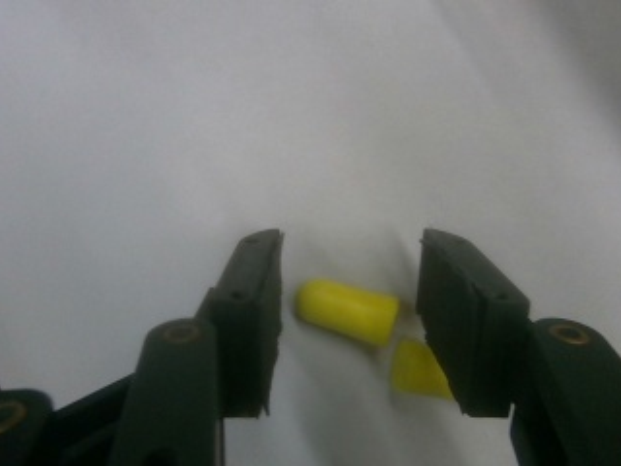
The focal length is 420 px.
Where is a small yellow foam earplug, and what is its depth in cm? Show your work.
Location: (352, 311)
Edge pixels: (298, 299), (392, 322)
Size in the image = sqrt((392 - 298)^2 + (322 - 299)^2) = 97 px
Actual size: about 2.4 cm
Depth = focal length * actual size / size in the image = 420 * 2.4 / 97 = 10.4 cm
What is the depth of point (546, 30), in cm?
12.9
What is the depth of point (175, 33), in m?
0.124
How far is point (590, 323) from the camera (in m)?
0.116
